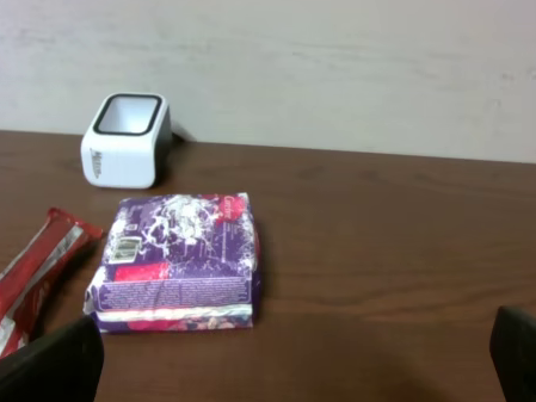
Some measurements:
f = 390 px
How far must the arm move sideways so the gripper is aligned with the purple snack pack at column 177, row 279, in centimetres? 7.9 cm left
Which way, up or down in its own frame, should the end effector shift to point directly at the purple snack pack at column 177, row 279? Down
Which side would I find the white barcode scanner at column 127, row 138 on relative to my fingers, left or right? Left
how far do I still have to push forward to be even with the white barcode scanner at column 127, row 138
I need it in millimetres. 373 mm
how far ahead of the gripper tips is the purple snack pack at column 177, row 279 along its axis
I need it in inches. 6.0 in
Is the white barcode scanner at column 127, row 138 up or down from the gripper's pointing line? Down
